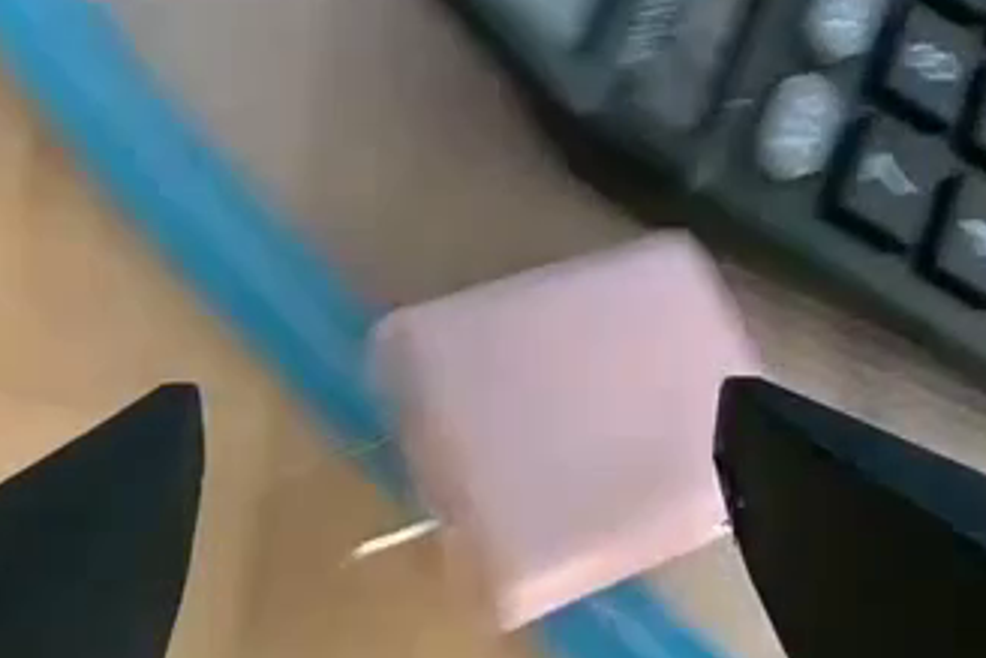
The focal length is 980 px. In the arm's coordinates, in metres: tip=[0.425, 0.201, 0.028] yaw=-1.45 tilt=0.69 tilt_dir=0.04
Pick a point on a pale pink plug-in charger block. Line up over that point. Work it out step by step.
Pale pink plug-in charger block: pixel (572, 422)
Where the gripper would land: (448, 449)
Error right in the picture ≈ 0.018 m
Error up in the picture ≈ 0.004 m
Picture right, in the arm's axes = (cos(yaw), sin(yaw)) = (cos(-1.45), sin(-1.45)) = (0.121, -0.993)
Picture up, in the arm's axes = (-sin(yaw), cos(yaw)) = (0.993, 0.121)
Move = error right · picture right + error up · picture up = 0.018 · (0.121, -0.993) + 0.004 · (0.993, 0.121) = (0.006, -0.017) m
Target = tip + move = (0.425, 0.201) + (0.006, -0.017) = (0.431, 0.184) m
Distance to move = √(0.006² + (-0.017)²) = 0.018 m
Lined up before the move (within 0.02 m)? 0.018 < 0.02, so yes
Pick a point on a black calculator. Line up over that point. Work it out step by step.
Black calculator: pixel (918, 49)
Where the gripper would land: (448, 449)
Error right in the picture ≈ 0.078 m
Error up in the picture ≈ 0.064 m
Picture right, in the arm's axes = (cos(yaw), sin(yaw)) = (cos(-1.45), sin(-1.45)) = (0.121, -0.993)
Picture up, in the arm's axes = (-sin(yaw), cos(yaw)) = (0.993, 0.121)
Move = error right · picture right + error up · picture up = 0.078 · (0.121, -0.993) + 0.064 · (0.993, 0.121) = (0.073, -0.070) m
Target = tip + move = (0.425, 0.201) + (0.073, -0.070) = (0.498, 0.131) m
Distance to move = √(0.073² + (-0.070)²) = 0.101 m
Lined up before the move (within 0.02 m)? 0.101 ≥ 0.02, so no
